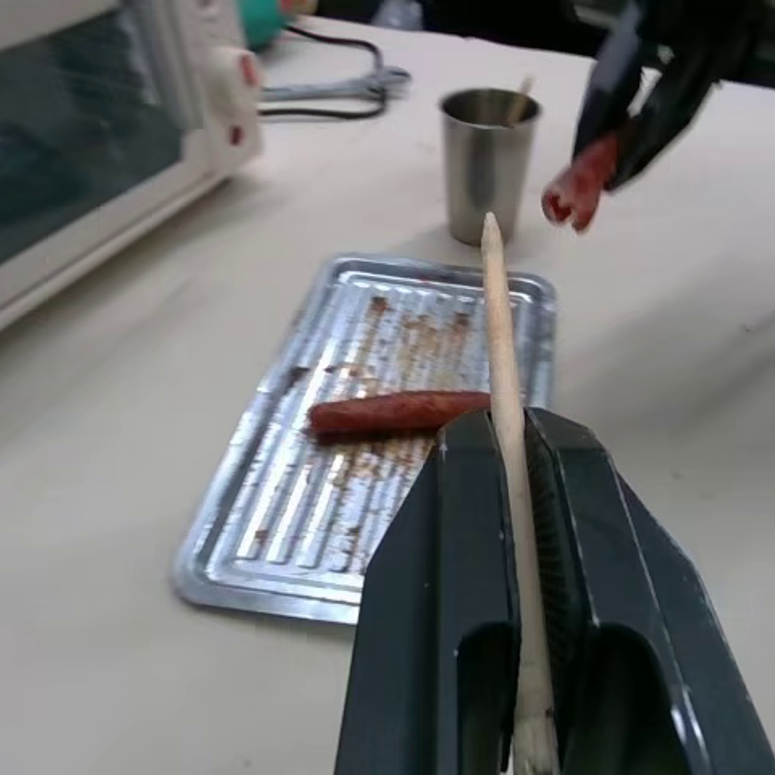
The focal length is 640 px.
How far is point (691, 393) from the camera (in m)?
0.33
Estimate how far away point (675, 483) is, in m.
0.28
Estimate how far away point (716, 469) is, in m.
0.29
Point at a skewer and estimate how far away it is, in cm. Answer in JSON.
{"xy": [501, 404], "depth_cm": 10.0}
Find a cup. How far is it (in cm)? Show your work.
Position in the image: (491, 160)
Edges: (445, 165), (528, 160)
Size in the image = √((528 − 445)² + (165 − 160)²) = 83 px
True size ≈ 5.1 cm
Distance from the camera = focal length × true size / size in the image = 640 × 5.1 / 83 = 39.3 cm
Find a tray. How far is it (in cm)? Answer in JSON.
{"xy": [270, 532], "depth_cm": 25.3}
